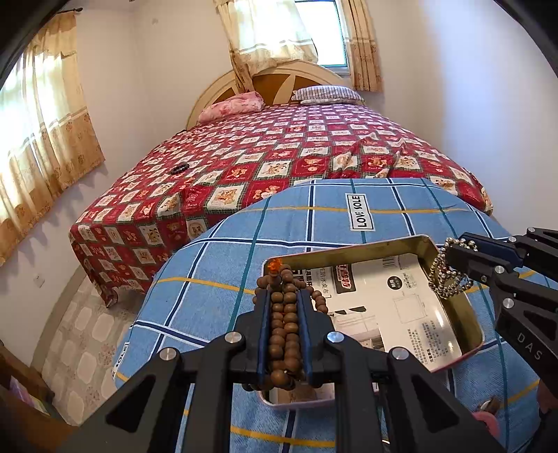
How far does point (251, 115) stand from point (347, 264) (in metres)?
1.640

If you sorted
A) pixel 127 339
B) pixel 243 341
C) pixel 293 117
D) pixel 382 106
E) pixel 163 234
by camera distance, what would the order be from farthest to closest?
1. pixel 382 106
2. pixel 293 117
3. pixel 163 234
4. pixel 127 339
5. pixel 243 341

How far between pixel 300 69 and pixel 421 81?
4.221 feet

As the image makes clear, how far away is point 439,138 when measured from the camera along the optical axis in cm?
147.3

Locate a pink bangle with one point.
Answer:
(487, 420)

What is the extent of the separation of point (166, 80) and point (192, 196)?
240.2cm

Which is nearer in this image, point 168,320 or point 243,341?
point 243,341

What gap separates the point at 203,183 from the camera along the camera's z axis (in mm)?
528

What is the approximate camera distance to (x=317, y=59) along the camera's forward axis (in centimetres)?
158.5

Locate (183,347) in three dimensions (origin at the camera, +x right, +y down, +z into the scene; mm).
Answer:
(-106, 116, 195)

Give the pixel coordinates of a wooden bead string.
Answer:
(284,328)

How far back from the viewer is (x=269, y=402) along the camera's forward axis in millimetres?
122

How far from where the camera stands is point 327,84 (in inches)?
66.94

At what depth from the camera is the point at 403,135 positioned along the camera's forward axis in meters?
0.713

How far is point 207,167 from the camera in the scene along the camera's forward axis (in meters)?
0.633

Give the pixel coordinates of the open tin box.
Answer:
(478, 335)

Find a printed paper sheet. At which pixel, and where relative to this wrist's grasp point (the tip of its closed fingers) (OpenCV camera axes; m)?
(394, 307), offset (0.125, 0.039, 0.074)

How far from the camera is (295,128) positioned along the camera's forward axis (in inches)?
34.84

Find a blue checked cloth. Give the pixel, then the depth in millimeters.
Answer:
(223, 265), 282 millimeters

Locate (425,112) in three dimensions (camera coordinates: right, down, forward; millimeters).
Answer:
(1514, -1339, 1564)

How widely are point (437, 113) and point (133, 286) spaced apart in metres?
2.650
